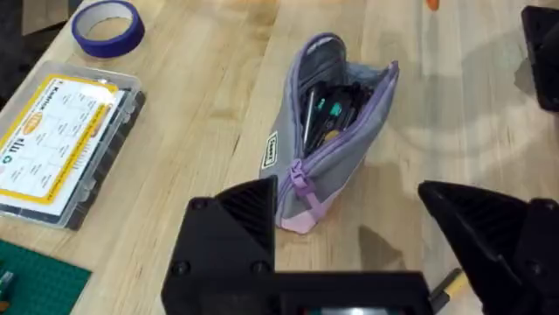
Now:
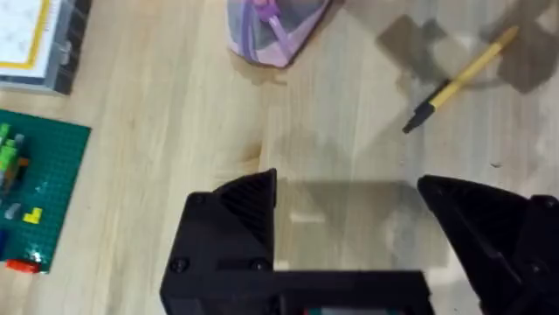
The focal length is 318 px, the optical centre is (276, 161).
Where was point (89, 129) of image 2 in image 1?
[90, 273]
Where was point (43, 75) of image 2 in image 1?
[59, 213]
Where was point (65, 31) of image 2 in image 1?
[94, 171]
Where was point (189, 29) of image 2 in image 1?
[215, 181]
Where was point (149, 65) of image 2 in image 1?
[169, 211]
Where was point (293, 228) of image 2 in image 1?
out of view
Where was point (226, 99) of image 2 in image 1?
hidden
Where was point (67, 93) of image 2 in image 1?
[76, 228]
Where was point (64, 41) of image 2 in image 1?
[89, 180]
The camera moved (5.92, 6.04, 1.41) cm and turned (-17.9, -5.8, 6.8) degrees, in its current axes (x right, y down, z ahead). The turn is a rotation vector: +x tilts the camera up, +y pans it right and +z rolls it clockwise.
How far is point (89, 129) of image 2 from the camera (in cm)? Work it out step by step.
In image 1: (90, 273)
Lens distortion: small
Without the rotation = (90, 273) rotated by (17.9, 5.8, -6.8) degrees = (148, 184)
Parallax in x = 148 - 89 = 59 px
Pixels from centre = 148 - 276 = -128 px
Depth = (focal length * move right - pixels from centre * move ahead) / parallax = (318 * 5.92 - (-128) * 1.41) / 59 = (1882.56 - (-180.48)) / 59 = 2063.04 / 59 = 35.0 cm
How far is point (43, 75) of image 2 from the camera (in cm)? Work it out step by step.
In image 1: (59, 213)
Lens distortion: small
Without the rotation = (59, 213) rotated by (17.9, 5.8, -6.8) degrees = (107, 135)
Parallax in x = 107 - 43 = 64 px
Pixels from centre = 107 - 276 = -169 px
Depth = (focal length * move right - pixels from centre * move ahead) / parallax = (318 * 5.92 - (-169) * 1.41) / 64 = (1882.56 - (-238.29)) / 64 = 2120.85 / 64 = 33.1 cm
